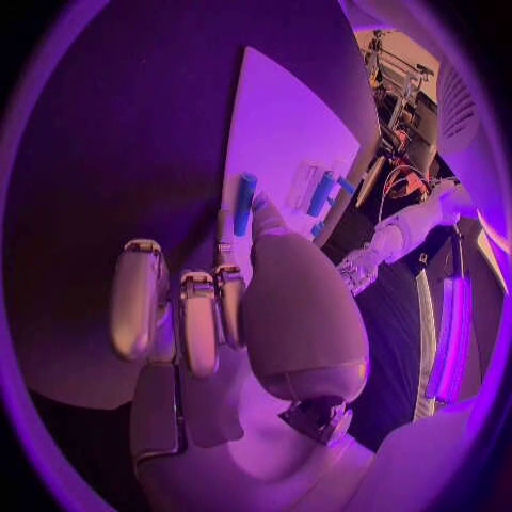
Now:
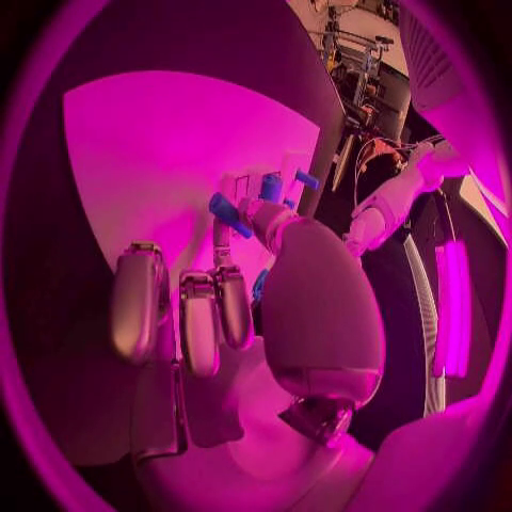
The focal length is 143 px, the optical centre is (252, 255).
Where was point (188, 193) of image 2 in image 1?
[282, 163]
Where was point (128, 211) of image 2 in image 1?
[251, 155]
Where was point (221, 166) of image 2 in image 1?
[302, 153]
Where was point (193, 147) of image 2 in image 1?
[294, 133]
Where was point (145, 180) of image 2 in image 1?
[267, 140]
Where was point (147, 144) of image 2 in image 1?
[276, 117]
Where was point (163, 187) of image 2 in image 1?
[273, 150]
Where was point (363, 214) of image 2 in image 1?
[385, 230]
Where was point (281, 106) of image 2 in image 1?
[340, 122]
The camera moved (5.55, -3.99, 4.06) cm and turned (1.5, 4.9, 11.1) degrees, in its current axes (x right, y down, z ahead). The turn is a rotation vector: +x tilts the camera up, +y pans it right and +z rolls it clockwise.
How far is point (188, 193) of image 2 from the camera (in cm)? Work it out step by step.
In image 1: (282, 163)
Lens distortion: too large to triangulate
Depth ≈ 10.2 cm
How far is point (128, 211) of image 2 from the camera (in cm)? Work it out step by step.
In image 1: (251, 155)
Lens distortion: too large to triangulate
Depth ≈ 6.9 cm
